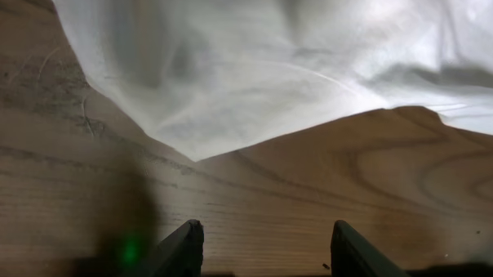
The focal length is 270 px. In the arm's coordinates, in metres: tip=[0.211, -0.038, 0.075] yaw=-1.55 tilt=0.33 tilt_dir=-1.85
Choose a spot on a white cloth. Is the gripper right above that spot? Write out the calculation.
White cloth: pixel (231, 69)
Spot straight below the gripper: (221, 131)
Error right in the picture ≈ 0.008 m
Error up in the picture ≈ 0.037 m
Picture right, in the arm's axes = (cos(yaw), sin(yaw)) = (cos(-1.55), sin(-1.55)) = (0.021, -1.000)
Picture up, in the arm's axes = (-sin(yaw), cos(yaw)) = (1.000, 0.021)
Move = error right × picture right + error up × picture up = 0.008 × (0.021, -1.000) + 0.037 × (1.000, 0.021) = (0.037, -0.007) m
Target = tip + move = (0.211, -0.038) + (0.037, -0.007) = (0.248, -0.045) m
Length of the move = √(0.037² + (-0.007)²) = 0.038 m
Lined up (within 0.02 m)? 0.038 ≥ 0.02, so no
